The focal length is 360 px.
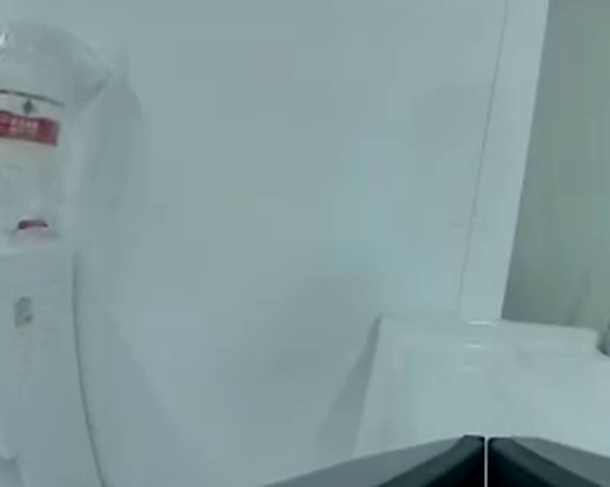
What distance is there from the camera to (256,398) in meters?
0.833

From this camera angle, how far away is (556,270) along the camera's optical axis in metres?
0.746

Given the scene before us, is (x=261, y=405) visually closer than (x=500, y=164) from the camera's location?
No

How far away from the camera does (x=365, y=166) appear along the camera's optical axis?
0.735 metres

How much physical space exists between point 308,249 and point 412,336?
280mm

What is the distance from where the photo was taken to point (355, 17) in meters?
0.741

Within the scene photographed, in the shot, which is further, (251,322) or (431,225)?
(251,322)

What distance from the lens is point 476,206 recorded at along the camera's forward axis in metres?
0.661

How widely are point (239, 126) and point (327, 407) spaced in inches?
25.12

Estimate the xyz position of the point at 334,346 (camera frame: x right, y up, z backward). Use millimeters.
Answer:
(54, -217, -766)

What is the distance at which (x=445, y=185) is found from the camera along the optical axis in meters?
0.681

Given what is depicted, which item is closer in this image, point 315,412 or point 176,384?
point 315,412

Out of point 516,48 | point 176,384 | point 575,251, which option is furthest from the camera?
point 176,384

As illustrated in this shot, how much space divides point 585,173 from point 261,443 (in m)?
1.068

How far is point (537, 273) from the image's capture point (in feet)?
2.504

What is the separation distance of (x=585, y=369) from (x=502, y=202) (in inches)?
15.23

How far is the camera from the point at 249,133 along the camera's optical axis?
2.683 ft

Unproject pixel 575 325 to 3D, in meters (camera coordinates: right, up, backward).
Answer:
(0.682, -0.219, -0.726)

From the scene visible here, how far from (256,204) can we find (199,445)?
607 mm

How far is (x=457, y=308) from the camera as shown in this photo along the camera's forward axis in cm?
67.8

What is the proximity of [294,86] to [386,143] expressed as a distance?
0.786 feet

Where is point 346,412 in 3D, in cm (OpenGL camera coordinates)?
(6.9, -37.2, -76.4)

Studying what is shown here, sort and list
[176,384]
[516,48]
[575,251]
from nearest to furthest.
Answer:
[516,48] < [575,251] < [176,384]
